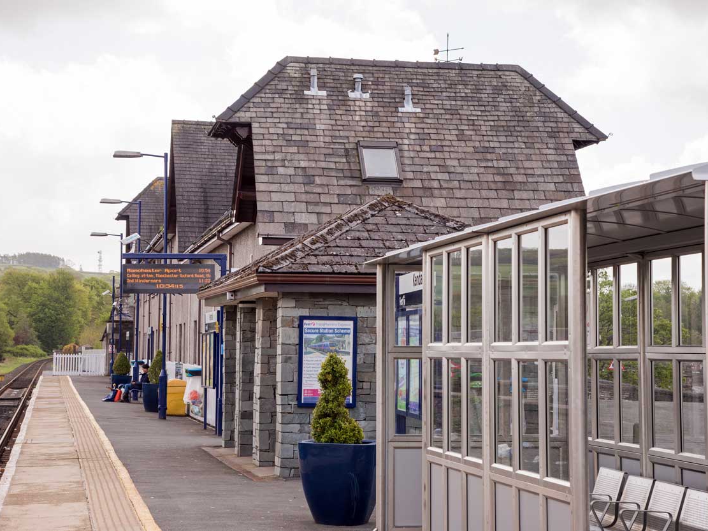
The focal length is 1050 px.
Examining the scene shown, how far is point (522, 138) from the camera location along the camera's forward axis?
23.7 metres

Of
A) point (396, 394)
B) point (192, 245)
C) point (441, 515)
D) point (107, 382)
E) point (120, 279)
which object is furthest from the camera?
point (107, 382)

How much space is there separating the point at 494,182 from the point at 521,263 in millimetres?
15430

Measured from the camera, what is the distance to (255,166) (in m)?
20.7

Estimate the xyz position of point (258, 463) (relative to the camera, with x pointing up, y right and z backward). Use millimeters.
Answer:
(-2876, -1392, -15251)

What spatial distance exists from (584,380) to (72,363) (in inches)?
2847

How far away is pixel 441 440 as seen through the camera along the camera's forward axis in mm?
8570

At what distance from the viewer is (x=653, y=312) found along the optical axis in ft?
30.1

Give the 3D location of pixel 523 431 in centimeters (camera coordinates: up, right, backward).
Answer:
(-112, 114, -704)

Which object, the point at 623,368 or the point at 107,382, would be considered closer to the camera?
the point at 623,368

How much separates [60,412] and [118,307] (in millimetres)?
32706

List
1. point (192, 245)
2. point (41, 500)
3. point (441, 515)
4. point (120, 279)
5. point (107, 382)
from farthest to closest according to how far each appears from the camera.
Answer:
1. point (107, 382)
2. point (192, 245)
3. point (120, 279)
4. point (41, 500)
5. point (441, 515)

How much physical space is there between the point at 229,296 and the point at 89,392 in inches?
1176

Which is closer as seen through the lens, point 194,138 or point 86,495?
point 86,495

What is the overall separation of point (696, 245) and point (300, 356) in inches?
261

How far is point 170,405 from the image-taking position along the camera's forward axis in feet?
94.0

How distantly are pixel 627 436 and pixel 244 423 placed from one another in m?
8.89

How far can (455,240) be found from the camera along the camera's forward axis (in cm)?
828

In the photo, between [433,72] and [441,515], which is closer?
[441,515]

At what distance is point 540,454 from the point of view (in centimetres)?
675

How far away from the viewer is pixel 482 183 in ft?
73.3

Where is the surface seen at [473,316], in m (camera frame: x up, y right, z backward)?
(-0.39, 0.92, -8.05)

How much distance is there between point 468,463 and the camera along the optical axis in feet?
26.0
